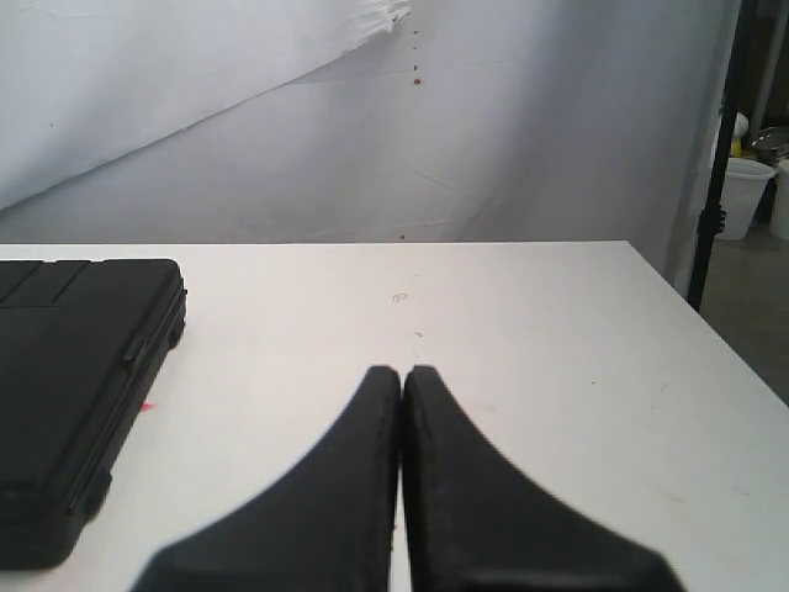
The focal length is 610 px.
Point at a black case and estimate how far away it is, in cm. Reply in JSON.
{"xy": [89, 329], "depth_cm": 42.5}
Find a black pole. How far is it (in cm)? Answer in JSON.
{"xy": [710, 221], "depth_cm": 96.6}
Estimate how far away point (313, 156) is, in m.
0.95
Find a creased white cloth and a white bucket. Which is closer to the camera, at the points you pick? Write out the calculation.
Creased white cloth: pixel (102, 77), depth: about 86.4 cm
White bucket: pixel (746, 175), depth: about 259.2 cm
Depths: 86.4 < 259.2
Answer: creased white cloth
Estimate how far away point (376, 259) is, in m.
0.67
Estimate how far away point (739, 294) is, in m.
2.22
